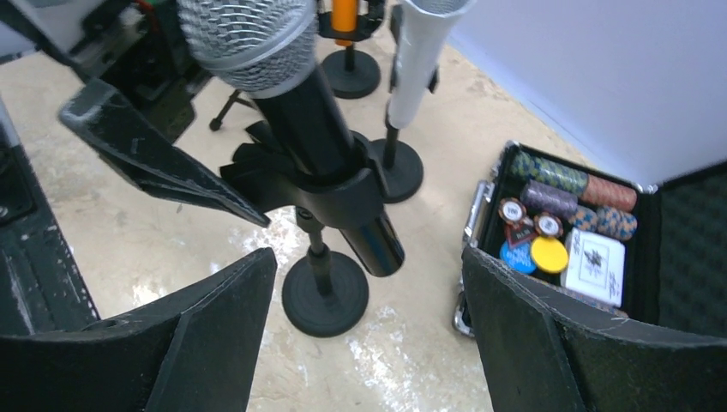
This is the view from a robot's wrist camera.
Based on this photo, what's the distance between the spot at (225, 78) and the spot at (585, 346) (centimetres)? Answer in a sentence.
The spot at (585, 346) lies at a distance from the spot at (225, 78) of about 14.8 centimetres.
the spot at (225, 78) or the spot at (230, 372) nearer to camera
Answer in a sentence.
Comparing the spot at (225, 78) with the spot at (230, 372), the nearer to the camera is the spot at (230, 372).
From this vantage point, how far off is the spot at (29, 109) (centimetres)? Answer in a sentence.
Seen from the camera, the spot at (29, 109) lies at a depth of 59.0 centimetres.
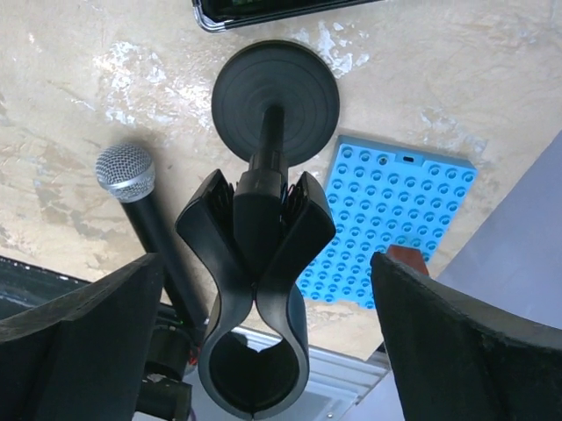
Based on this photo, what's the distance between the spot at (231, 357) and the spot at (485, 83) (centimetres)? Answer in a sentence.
The spot at (485, 83) lies at a distance from the spot at (231, 357) of about 30.1 centimetres.
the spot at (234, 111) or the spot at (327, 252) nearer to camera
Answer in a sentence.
Comparing the spot at (234, 111) with the spot at (327, 252), the nearer to the camera is the spot at (234, 111).
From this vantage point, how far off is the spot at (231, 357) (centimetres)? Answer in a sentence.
Seen from the camera, the spot at (231, 357) lies at a depth of 16.2 centimetres.
